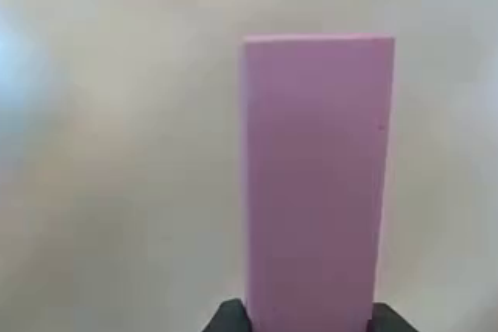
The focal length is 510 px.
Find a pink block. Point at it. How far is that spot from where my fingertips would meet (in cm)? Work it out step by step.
Where the fingertips would meet: pixel (297, 331), depth ≈ 11.0 cm
Pink block: pixel (315, 192), depth ≈ 8.6 cm
Forward = object depth − fingertip depth = 8.6 − 11.0 = -2.4 cm
Right of the fingertips ≈ 0.1 cm
Down from the fingertips ≈ -2.8 cm
Total distance = √(forward² + right² + down²) = √((-2.4)² + 0.1² + (-2.8)²) = 3.7 cm
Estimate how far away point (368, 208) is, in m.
0.087
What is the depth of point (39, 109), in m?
0.192
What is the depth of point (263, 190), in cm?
8.6
